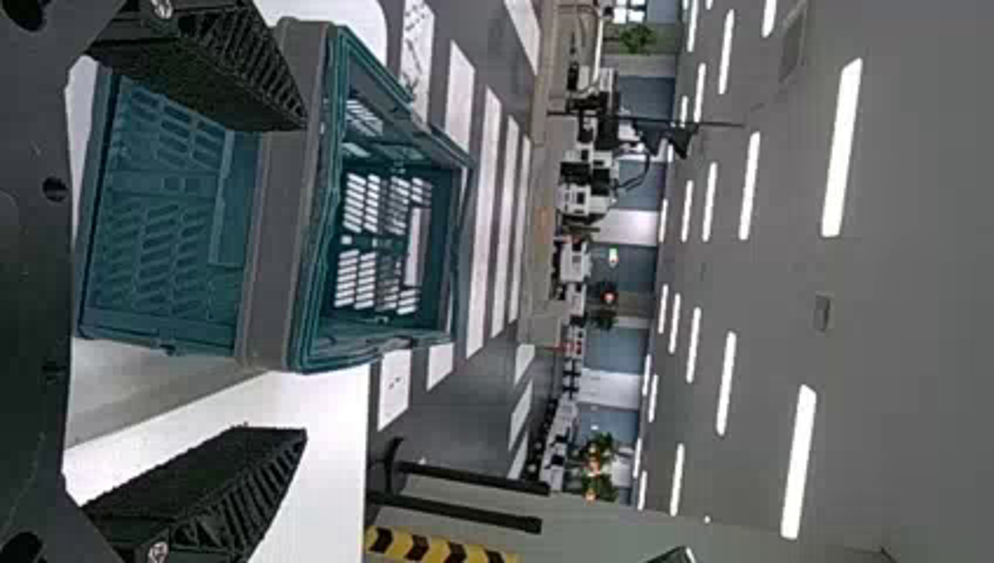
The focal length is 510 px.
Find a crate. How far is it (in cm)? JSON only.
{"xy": [268, 240], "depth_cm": 27.8}
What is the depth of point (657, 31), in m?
12.644
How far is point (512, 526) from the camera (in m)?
2.346
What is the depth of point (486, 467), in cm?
556.2
